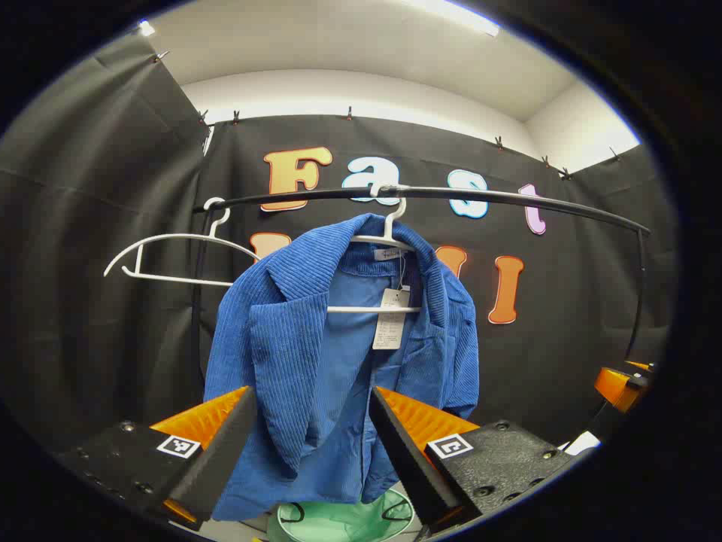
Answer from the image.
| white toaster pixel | no white toaster in this image |
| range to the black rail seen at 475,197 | 29 centimeters |
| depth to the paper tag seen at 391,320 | 33 centimeters |
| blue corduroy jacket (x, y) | 317,354 |
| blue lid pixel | can't see any blue lid |
